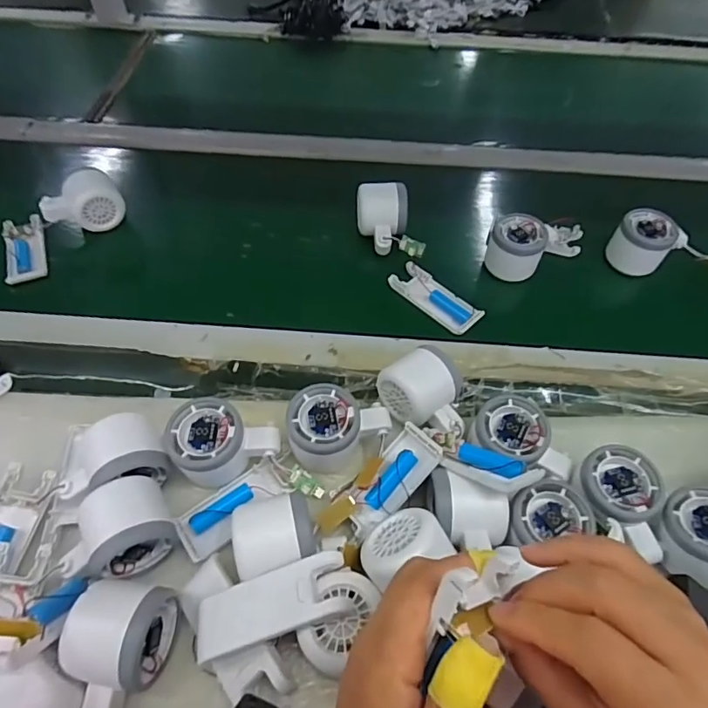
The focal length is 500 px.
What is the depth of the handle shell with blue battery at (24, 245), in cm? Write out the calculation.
Endpoints: (32, 214), (37, 279)
Physical size ~ 7.4 cm
Size in the image = sqrt((37 - 32)**2 + (279 - 214)**2) = 65 px
Depth = focal length * physical size / size in the image = 500 * 7.4 / 65 = 56.9 cm
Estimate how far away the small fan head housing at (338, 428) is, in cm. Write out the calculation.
Endpoints: (286, 427), (392, 427)
Physical size ~ 8.7 cm
Size in the image = 392 - 286 = 106 px
Depth = focal length * physical size / size in the image = 500 * 8.7 / 106 = 41.0 cm
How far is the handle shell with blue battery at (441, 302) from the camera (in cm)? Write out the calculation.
Endpoints: (390, 274), (469, 329)
Physical size ~ 10.4 cm
Size in the image = sqrt((469 - 390)**2 + (329 - 274)**2) = 96 px
Depth = focal length * physical size / size in the image = 500 * 10.4 / 96 = 54.2 cm
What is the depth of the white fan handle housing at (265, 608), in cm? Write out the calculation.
Endpoints: (196, 656), (352, 601)
Physical size ~ 10.5 cm
Size in the image = sqrt((352 - 196)**2 + (656 - 601)**2) = 165 px
Depth = focal length * physical size / size in the image = 500 * 10.5 / 165 = 31.8 cm
